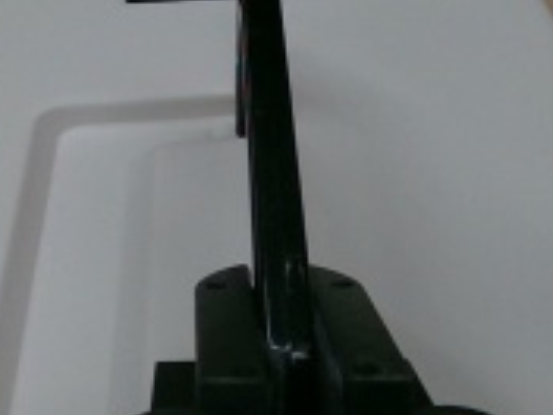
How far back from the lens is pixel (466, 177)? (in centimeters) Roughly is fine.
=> 18
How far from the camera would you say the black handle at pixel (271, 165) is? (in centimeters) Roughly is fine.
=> 10
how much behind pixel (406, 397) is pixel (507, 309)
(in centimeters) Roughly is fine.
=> 8
